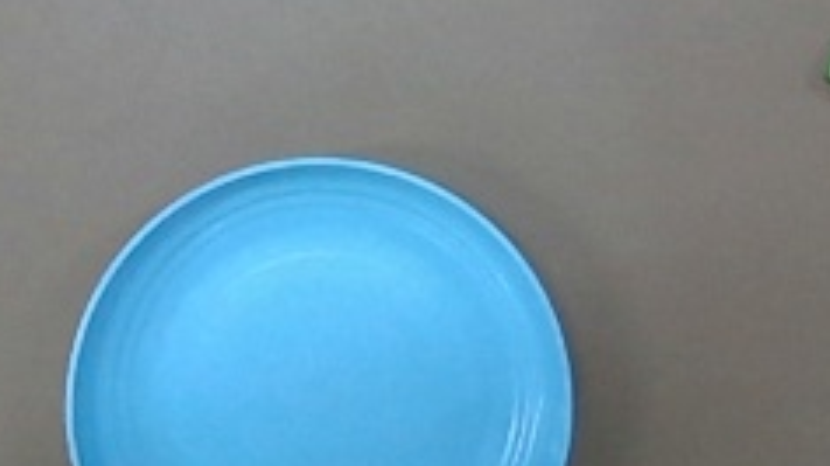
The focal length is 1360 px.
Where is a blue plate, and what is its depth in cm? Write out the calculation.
Location: (320, 394)
Edges: (68, 408), (569, 408)
Size in pixels = 569 - 68 = 501 px
Actual size ~ 19.7 cm
Distance = focal length * actual size / size in pixels = 1360 * 19.7 / 501 = 53.5 cm
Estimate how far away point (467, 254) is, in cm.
54.3
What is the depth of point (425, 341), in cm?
55.0
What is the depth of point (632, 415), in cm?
55.8
